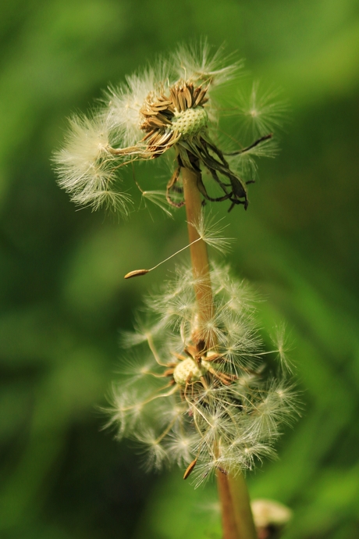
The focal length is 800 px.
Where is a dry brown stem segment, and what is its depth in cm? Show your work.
Position in the image: (198, 258)
Edges: (187, 169), (207, 348)
Apparent size = √((207 - 187)² + (348 - 169)²) = 180 px
True size ≈ 2.7 cm
Depth = focal length · true size / apparent size = 800 · 2.7 / 180 = 12.0 cm
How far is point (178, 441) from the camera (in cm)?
14.2
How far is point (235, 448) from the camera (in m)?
0.127
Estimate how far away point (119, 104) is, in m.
0.139
